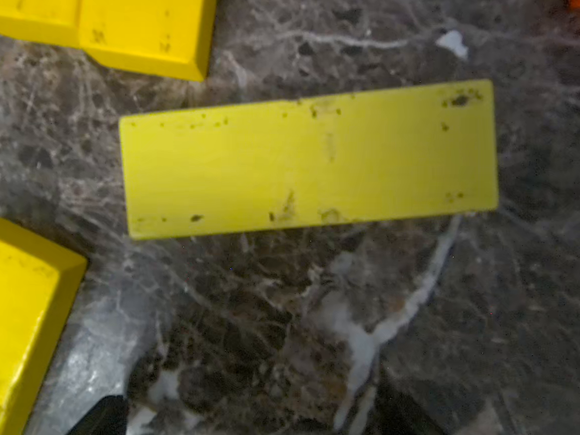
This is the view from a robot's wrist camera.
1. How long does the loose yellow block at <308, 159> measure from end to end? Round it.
approx. 9 cm
